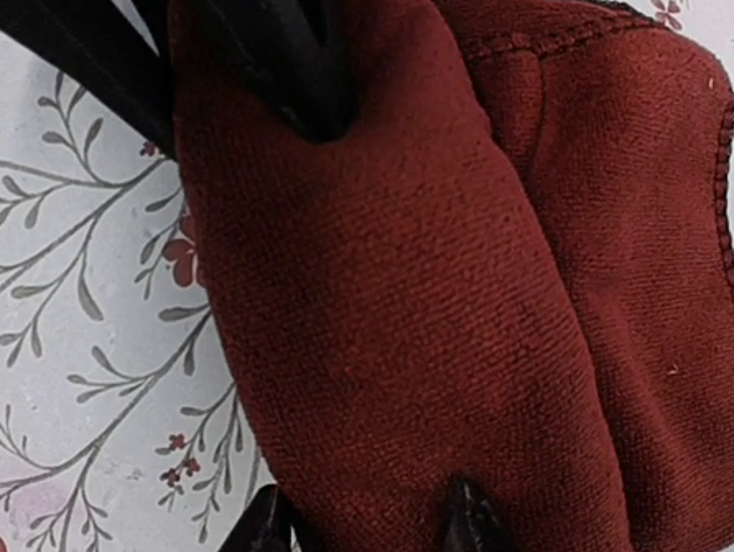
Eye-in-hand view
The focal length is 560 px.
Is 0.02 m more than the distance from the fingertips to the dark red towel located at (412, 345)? no
